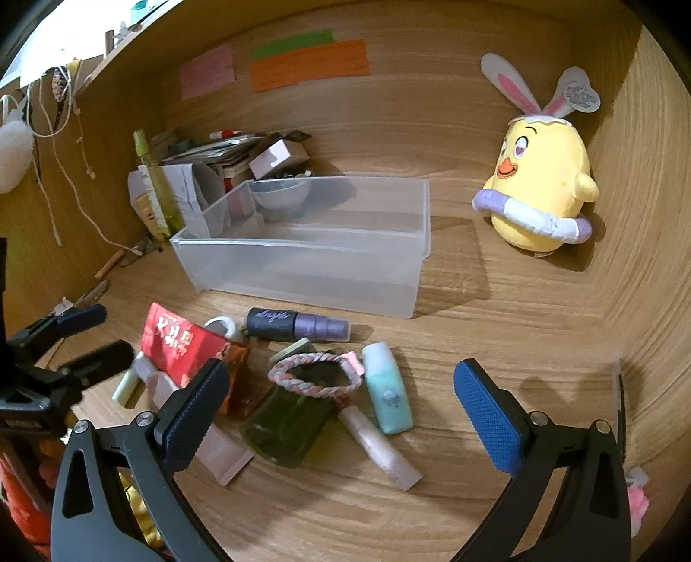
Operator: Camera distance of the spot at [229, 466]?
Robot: 14.4 cm.
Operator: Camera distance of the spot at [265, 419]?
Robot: 12.8 cm.
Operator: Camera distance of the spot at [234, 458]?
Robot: 15.0 cm.
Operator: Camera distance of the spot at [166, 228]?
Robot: 38.3 cm.
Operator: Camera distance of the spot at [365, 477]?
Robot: 13.8 cm.
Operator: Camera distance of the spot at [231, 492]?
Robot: 13.1 cm.
